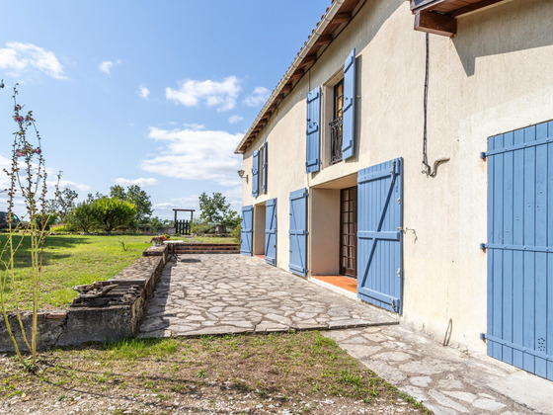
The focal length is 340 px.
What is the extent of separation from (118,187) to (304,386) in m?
45.3

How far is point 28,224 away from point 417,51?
4491mm

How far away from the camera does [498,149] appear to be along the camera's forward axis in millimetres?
3032

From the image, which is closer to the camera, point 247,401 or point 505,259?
point 247,401

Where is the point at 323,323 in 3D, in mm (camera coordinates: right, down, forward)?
(554, 1376, 4016)

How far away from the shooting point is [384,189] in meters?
4.56

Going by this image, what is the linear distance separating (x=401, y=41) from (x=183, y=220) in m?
20.3

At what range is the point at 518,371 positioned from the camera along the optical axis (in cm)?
281

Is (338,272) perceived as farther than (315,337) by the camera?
Yes

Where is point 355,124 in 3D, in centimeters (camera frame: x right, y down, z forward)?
(125, -131, 540)

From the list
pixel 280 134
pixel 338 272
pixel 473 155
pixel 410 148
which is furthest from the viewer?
pixel 280 134

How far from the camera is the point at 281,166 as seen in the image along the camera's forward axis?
9.01 m

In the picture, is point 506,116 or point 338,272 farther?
point 338,272

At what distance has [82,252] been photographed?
34.9 feet

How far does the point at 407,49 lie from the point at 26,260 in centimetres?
971

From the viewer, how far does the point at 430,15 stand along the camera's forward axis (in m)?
3.40

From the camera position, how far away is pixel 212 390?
238cm

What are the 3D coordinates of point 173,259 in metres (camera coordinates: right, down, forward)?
(-3.29, 1.65, 10.64)

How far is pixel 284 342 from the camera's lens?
340 centimetres

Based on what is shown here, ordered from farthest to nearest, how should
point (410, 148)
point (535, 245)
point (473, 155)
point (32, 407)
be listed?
point (410, 148)
point (473, 155)
point (535, 245)
point (32, 407)

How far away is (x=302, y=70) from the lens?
304 inches

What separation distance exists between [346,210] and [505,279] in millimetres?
4289

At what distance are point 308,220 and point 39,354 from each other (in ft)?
16.7
